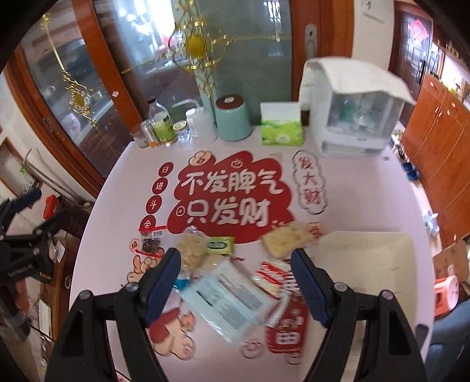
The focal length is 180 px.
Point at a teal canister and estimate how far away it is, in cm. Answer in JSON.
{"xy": [231, 120], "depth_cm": 50.8}
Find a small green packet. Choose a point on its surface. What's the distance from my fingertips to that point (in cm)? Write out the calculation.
Where the fingertips would meet: at (236, 251), depth ≈ 12.9 cm
Small green packet: at (218, 244), depth ≈ 38.0 cm
Ahead = object depth − fingertip depth = 38.0 − 12.9 = 25.1 cm
Right of the fingertips ≈ -3.7 cm
Down from the fingertips ≈ 5.4 cm
Distance = √(ahead² + right² + down²) = √(25.1² + (-3.7)² + 5.4²) = 25.9 cm
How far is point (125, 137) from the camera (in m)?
1.477
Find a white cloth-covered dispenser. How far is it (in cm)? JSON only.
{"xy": [352, 117], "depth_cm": 36.3}
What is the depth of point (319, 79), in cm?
35.0
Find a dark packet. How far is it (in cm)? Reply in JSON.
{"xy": [149, 244], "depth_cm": 40.7}
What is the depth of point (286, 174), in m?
0.479
